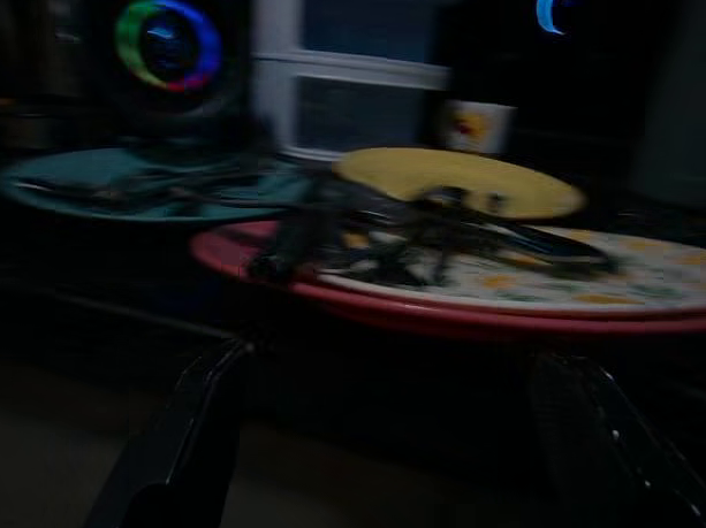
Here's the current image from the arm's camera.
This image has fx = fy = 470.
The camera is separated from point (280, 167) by 0.448 m.
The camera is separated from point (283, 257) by 0.168 m.
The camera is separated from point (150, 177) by 0.364 m.
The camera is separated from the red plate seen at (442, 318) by 0.156 m.
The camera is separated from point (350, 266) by 0.177 m.
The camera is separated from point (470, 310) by 0.154 m.
